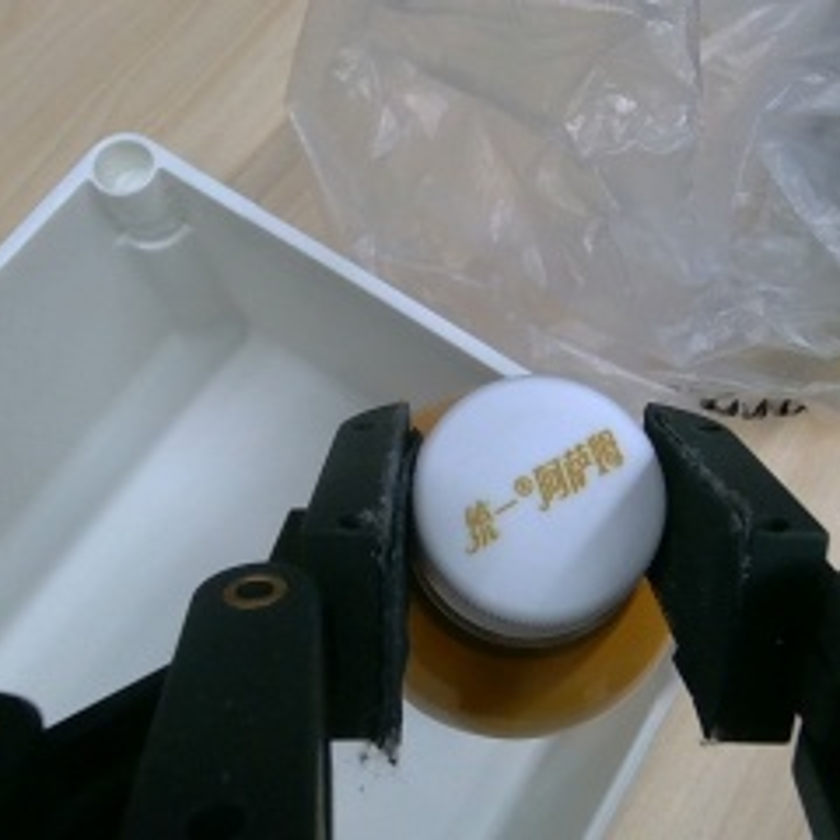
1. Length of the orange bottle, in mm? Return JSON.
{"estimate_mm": 50}
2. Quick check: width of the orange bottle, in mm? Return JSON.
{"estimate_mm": 27}
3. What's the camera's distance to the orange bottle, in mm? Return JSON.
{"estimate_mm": 91}
